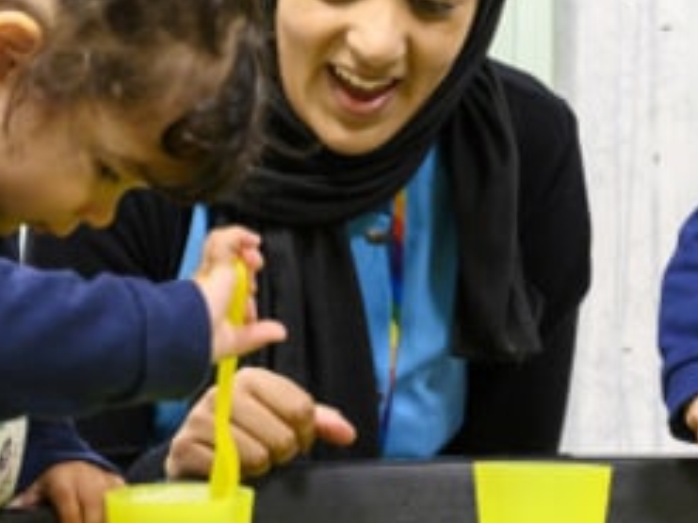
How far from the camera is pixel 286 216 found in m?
1.36

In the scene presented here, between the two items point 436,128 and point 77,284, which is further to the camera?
point 436,128

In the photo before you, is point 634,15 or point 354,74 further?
point 634,15

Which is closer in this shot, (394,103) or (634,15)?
(394,103)

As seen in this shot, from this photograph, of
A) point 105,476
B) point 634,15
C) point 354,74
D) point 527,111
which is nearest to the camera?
point 105,476

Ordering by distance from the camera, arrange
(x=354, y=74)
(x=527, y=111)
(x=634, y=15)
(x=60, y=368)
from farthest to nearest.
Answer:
1. (x=634, y=15)
2. (x=527, y=111)
3. (x=354, y=74)
4. (x=60, y=368)

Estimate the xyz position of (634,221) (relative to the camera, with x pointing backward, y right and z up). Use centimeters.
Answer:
(-258, 40, 5)

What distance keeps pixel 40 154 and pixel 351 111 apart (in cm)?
39

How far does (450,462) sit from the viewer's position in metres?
1.13

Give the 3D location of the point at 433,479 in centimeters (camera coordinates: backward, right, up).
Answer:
(-113, 5, -13)

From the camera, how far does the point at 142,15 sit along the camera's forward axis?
95 cm

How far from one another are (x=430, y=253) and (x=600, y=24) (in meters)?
1.23

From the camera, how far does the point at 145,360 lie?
33.2 inches

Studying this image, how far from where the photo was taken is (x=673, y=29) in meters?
2.54

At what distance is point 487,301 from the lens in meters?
1.38

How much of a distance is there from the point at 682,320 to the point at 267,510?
344mm

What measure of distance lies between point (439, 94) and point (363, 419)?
0.25 m

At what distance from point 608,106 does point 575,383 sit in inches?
15.4

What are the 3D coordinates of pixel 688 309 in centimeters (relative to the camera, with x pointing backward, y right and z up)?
(-127, 23, -3)

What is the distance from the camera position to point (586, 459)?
3.80ft

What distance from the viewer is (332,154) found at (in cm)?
137

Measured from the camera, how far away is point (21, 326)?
32.3 inches

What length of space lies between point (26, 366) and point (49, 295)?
3 cm
